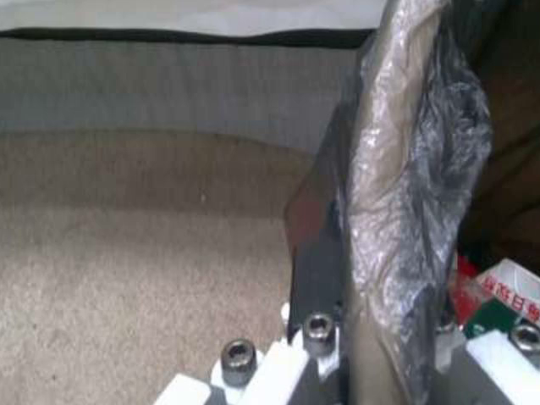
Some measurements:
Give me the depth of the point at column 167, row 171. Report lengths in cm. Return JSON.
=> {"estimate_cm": 60.7}
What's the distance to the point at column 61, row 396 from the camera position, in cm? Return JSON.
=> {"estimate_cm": 47.1}
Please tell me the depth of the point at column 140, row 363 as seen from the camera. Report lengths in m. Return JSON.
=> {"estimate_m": 0.482}
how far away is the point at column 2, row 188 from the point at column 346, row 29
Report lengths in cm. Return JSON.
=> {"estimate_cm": 49.3}
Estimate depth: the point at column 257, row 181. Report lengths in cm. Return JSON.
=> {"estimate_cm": 59.1}
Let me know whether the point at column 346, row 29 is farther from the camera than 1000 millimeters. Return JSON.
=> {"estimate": false}
